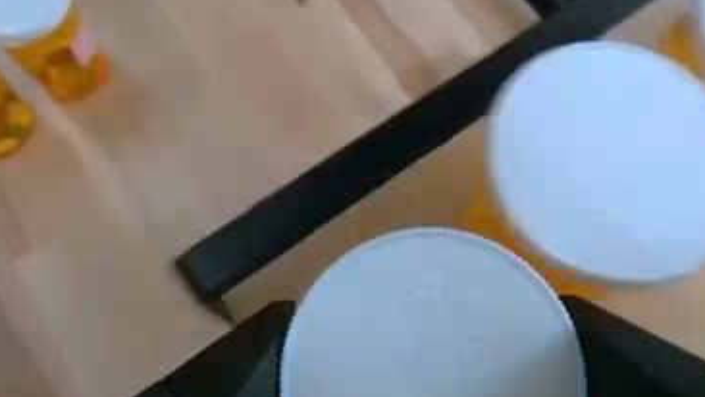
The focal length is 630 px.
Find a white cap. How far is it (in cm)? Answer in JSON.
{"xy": [434, 382], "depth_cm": 8.7}
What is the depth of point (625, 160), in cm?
10.2
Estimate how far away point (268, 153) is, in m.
0.33
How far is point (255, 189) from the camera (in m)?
0.32
